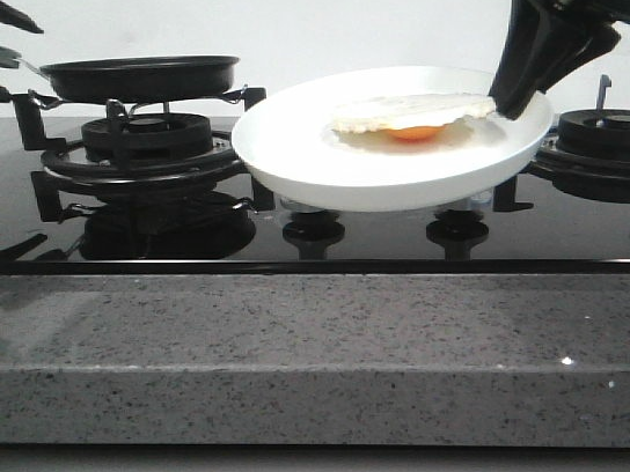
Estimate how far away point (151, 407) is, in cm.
24.0
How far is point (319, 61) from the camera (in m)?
0.762
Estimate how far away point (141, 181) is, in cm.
45.6
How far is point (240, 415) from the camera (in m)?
0.240
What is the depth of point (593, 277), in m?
0.307
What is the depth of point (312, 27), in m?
0.746
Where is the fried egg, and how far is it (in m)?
(408, 117), 0.303 m
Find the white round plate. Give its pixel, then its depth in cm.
(284, 130), 37.8 cm
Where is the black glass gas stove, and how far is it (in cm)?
(131, 189), 44.9 cm
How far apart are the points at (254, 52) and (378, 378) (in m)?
0.644
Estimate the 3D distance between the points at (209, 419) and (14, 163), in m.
0.762
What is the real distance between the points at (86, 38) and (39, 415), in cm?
67.9
